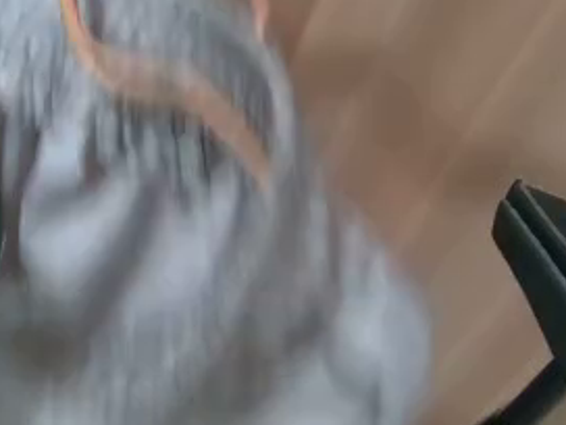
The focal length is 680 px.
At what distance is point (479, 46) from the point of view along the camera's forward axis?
0.559 metres

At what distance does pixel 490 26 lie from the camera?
54.7cm

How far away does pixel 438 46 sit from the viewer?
570mm

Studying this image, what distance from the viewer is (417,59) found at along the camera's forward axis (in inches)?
22.91

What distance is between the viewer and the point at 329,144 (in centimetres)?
65.3

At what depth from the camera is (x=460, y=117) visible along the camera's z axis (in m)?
0.595

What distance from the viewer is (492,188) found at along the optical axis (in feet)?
2.037

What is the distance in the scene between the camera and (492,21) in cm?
54.5
